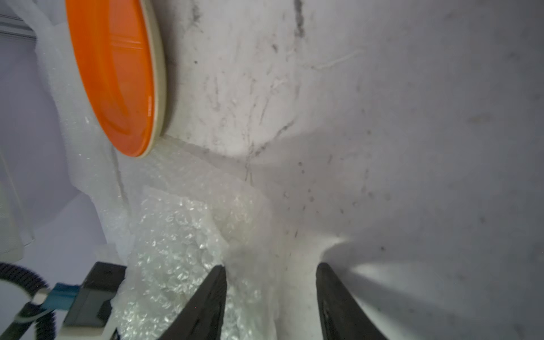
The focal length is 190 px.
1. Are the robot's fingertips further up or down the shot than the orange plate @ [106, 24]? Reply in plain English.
In the shot, the robot's fingertips appear further down.
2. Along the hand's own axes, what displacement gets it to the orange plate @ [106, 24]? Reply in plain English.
Shift 142 millimetres to the left, 118 millimetres up and 135 millimetres forward.
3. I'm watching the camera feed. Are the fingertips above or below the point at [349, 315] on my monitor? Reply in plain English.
In the image, the fingertips are above the point at [349, 315].
